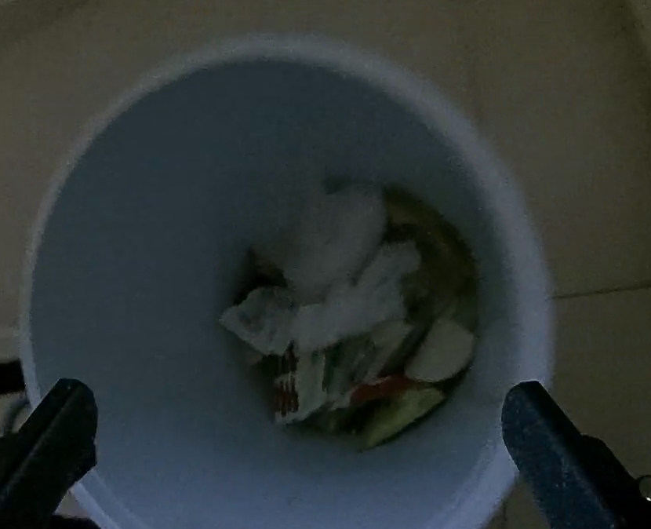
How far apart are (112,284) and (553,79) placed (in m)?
0.369

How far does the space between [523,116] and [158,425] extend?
357mm

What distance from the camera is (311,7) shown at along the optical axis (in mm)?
432

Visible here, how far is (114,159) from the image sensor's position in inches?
8.85

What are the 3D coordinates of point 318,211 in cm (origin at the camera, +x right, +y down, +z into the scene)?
(-0.5, -3.7, 33.8)

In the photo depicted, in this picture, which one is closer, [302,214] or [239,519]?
[239,519]

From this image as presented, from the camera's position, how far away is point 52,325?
0.225 meters

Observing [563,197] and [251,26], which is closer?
[563,197]

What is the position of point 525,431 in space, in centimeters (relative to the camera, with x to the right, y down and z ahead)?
(4.6, 3.8, 10.0)

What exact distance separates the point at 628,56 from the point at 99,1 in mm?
618

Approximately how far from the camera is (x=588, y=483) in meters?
0.073

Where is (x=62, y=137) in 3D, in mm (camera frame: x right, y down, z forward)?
(-324, -156, 522)

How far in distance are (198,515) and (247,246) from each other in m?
0.193

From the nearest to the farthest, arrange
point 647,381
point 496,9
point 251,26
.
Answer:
point 647,381 < point 496,9 < point 251,26

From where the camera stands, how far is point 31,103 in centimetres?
54.6

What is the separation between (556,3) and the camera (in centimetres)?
35.6

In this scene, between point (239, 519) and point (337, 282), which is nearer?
point (239, 519)

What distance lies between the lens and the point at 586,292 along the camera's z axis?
1.092 feet

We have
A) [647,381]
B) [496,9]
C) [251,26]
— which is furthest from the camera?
[251,26]

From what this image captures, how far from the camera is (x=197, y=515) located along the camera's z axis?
241mm

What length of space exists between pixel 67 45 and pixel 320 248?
0.479 metres

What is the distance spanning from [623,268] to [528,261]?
24.1 cm

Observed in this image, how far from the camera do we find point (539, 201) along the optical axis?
0.355 metres
